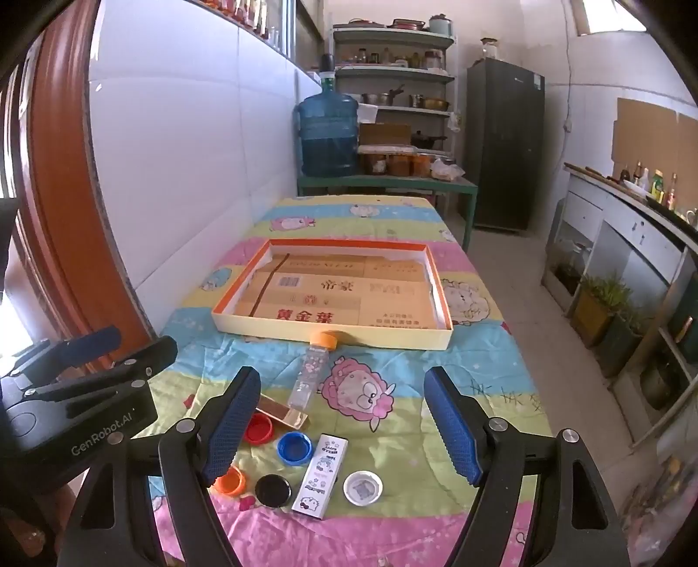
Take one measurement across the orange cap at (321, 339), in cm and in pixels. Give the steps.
Physical size ≈ 3.0 cm
Edges: (311, 336), (337, 344)
Size in the image = √((337 − 311)² + (344 − 336)²) = 27 px
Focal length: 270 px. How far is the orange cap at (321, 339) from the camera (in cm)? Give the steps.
Depth = focal length × physical size ÷ size in the image = 270 × 3.0 ÷ 27 = 30.0 cm
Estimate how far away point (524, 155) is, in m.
1.574
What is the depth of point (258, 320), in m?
0.311
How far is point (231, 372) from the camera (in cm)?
28.4
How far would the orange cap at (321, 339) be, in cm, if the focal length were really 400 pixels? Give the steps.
Depth = focal length × physical size ÷ size in the image = 400 × 3.0 ÷ 27 = 44.4 cm
